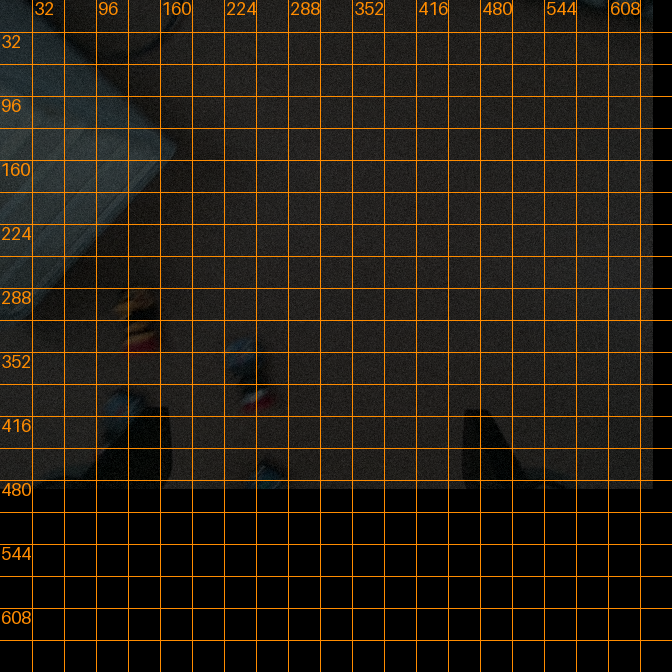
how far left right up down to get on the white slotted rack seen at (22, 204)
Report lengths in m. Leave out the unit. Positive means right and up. [-0.282, 0.078]
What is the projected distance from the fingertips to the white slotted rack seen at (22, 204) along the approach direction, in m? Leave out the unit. 0.285
